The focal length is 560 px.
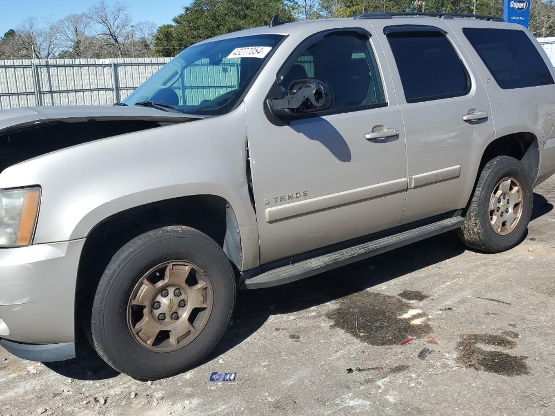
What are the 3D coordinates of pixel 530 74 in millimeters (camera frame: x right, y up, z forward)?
(2229, 1183, 5014)

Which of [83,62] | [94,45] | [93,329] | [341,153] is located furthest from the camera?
[94,45]

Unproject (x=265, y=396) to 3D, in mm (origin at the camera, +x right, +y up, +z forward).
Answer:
(-64, -997, 3003)

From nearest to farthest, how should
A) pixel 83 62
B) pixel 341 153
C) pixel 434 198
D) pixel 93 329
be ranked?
pixel 93 329, pixel 341 153, pixel 434 198, pixel 83 62

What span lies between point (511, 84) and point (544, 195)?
3038 mm

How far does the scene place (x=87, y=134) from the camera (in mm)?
3346

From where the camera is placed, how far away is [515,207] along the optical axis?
499 cm

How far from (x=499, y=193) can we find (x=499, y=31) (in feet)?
4.72

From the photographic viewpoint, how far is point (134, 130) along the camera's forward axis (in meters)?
3.24

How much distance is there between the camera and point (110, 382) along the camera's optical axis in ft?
10.6

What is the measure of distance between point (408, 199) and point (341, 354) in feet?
4.34

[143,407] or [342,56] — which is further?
[342,56]

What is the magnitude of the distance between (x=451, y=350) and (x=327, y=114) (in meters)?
1.63

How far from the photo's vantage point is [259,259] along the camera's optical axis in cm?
349

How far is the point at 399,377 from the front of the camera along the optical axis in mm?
3123

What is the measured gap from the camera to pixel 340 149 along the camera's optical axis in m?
3.62

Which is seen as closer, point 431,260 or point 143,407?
point 143,407

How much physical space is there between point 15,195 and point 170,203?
2.72 feet

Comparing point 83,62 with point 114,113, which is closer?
point 114,113

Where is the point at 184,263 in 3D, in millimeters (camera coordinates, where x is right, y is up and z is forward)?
(-513, -306, 3100)

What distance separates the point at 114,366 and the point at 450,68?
10.8 feet

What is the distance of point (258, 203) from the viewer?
3338mm

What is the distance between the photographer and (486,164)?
4743mm
